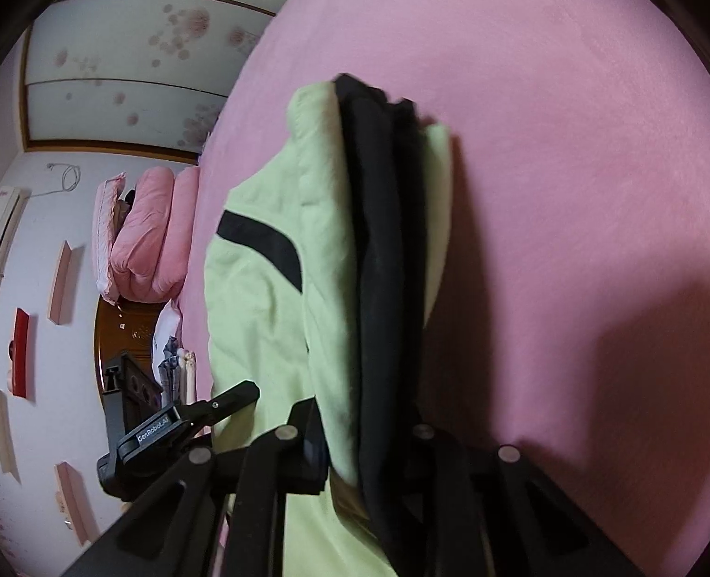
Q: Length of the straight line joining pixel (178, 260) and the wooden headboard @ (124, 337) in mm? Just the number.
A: 603
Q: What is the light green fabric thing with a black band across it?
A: It is a piece of clothing.
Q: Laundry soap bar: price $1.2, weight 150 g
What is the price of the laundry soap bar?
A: $1.2
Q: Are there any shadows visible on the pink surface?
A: Yes, soft dark shadows fall across the pink surface on the right side.
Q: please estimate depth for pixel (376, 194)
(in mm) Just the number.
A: 75
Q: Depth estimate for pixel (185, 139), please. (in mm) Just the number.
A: 1764
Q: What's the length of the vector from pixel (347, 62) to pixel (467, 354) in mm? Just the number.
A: 227
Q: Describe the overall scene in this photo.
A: A pale green and black piece of clothing lies on a pink bed, with black gripper parts reaching in from the bottom. In the background are folded pink bedding, a white wall with small shelves, and pale cabinet doors with a floral pattern.
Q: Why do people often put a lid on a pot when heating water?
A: A lid traps heat and steam, so the water boils sooner.
